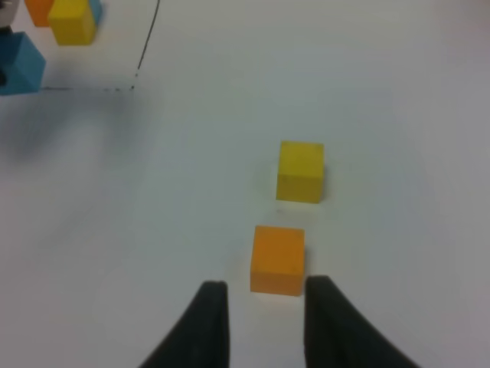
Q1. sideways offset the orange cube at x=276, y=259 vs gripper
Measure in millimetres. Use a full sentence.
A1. The arm's lateral step to align the jaws with the orange cube at x=276, y=259 is 27 mm to the right.

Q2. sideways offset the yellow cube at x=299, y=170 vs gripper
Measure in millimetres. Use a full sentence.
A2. The arm's lateral step to align the jaws with the yellow cube at x=299, y=170 is 53 mm to the right.

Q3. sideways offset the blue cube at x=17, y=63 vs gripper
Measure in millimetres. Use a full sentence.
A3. The arm's lateral step to align the jaws with the blue cube at x=17, y=63 is 180 mm to the left.

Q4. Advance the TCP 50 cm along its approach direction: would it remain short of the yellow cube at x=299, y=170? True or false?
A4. false

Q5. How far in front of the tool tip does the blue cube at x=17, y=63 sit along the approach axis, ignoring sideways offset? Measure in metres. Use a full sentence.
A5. The axial distance from the jaws to the blue cube at x=17, y=63 is 0.297 m.

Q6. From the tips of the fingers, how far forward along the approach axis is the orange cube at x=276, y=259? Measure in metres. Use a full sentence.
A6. The fingertips would draw level with the orange cube at x=276, y=259 after a forward move of 0.212 m.

